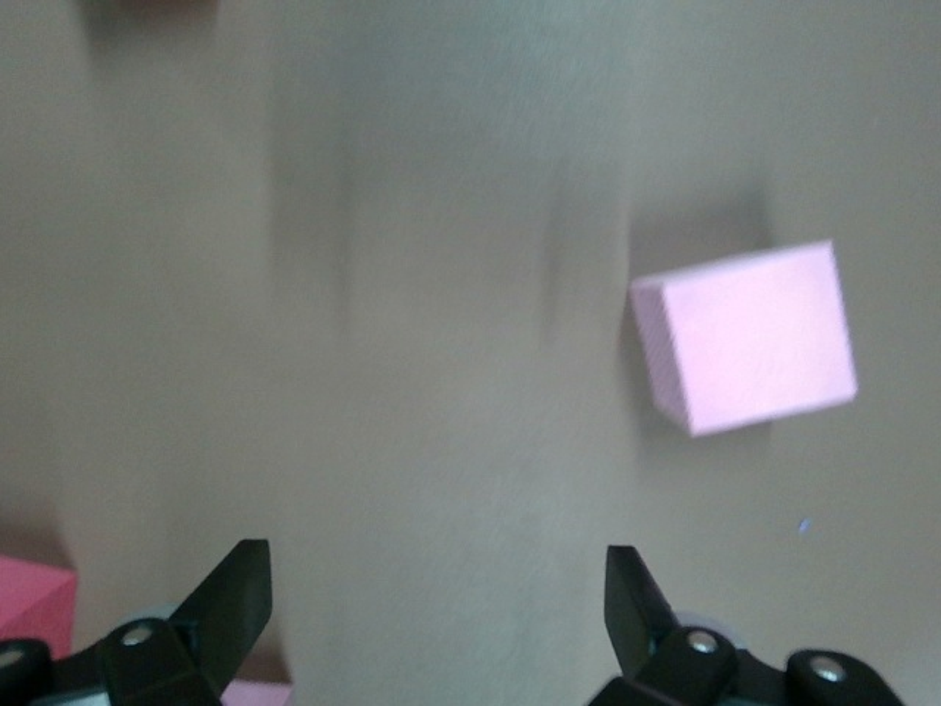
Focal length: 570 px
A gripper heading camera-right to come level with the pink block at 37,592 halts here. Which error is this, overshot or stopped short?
overshot
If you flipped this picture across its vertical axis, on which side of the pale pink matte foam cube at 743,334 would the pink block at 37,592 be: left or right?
right
